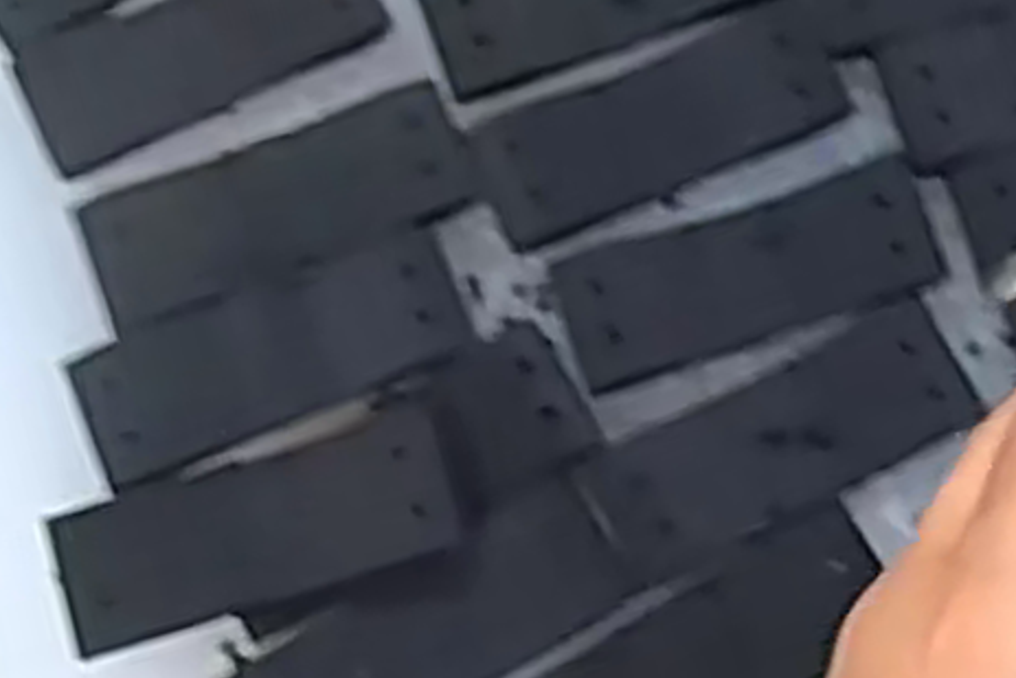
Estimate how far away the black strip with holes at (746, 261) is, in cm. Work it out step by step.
Endpoints: (566, 333), (927, 217)
True span ≈ 6.6 cm
Apparent span = √((927 - 566)² + (333 - 217)²) = 379 px
Focal length ≈ 1690 px
Distance from the camera = focal length · true span / apparent span = 1690 · 6.6 / 379 = 29.4 cm
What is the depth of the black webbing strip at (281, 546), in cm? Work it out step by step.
Endpoints: (65, 601), (449, 472)
True span ≈ 6.7 cm
Apparent span = √((449 - 65)² + (601 - 472)²) = 405 px
Distance from the camera = focal length · true span / apparent span = 1690 · 6.7 / 405 = 28.0 cm
